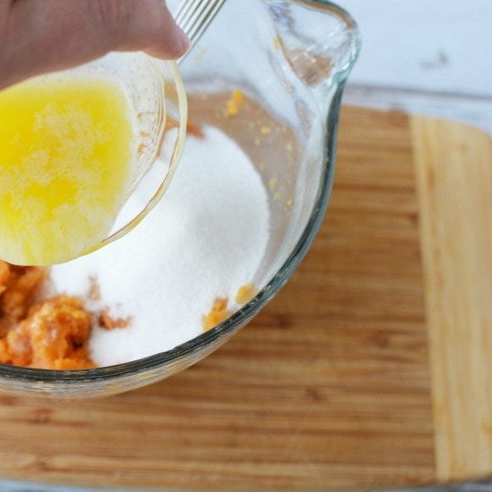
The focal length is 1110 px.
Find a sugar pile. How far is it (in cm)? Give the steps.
Position in the image: (176, 254)
Edge pixels: (91, 354), (251, 164)
Apparent size = sqrt((251 - 91)^2 + (354 - 164)^2) = 248 px
True size: about 10.3 cm
Distance from the camera = focal length * true size / apparent size = 1110 * 10.3 / 248 = 46.1 cm
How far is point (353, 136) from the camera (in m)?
0.533
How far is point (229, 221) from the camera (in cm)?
46.5
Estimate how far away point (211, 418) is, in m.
0.491
